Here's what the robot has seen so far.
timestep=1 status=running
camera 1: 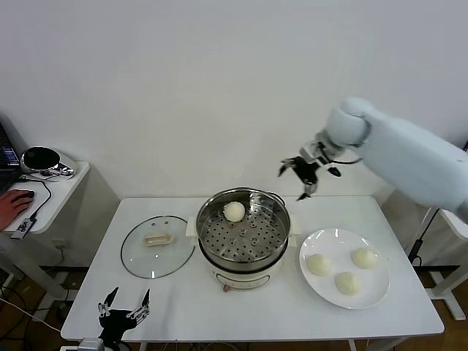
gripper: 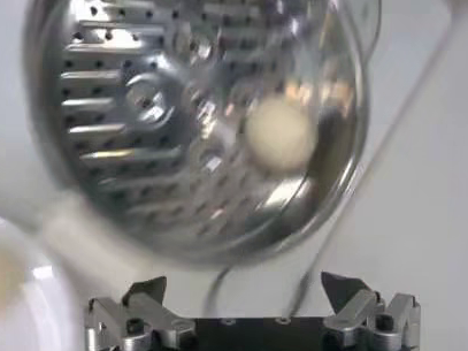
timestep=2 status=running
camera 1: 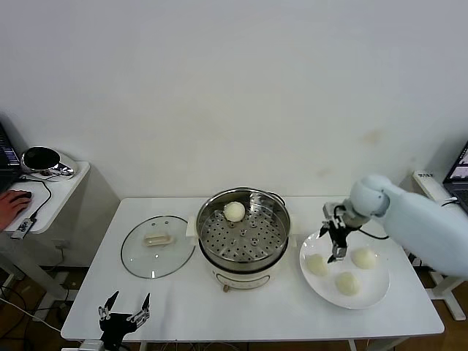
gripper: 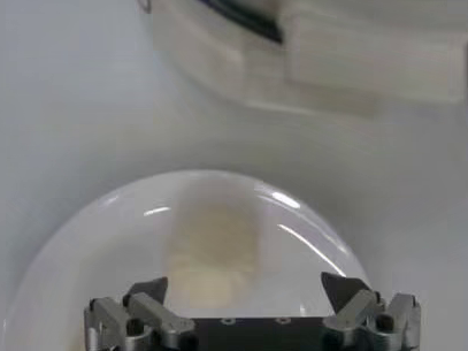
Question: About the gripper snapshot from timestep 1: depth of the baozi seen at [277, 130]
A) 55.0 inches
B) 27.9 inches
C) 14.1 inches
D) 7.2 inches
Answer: C

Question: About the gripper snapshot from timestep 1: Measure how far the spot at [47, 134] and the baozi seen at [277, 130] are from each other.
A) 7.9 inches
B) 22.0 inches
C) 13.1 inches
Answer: A

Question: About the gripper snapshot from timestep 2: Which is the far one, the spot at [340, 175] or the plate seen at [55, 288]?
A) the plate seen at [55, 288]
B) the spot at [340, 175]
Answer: B

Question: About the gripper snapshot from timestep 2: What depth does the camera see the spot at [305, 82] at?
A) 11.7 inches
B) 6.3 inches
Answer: B

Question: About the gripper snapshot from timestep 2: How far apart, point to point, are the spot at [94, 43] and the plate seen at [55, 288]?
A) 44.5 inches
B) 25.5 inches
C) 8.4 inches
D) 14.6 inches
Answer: C

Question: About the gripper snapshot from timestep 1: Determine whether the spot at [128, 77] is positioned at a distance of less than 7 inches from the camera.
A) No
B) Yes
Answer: A

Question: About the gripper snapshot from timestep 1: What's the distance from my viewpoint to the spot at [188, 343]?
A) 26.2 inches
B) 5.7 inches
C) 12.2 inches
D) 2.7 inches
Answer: B

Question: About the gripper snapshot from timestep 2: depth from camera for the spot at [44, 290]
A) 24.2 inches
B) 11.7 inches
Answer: B

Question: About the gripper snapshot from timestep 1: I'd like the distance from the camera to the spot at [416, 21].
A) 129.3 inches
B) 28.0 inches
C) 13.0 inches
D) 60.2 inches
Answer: B

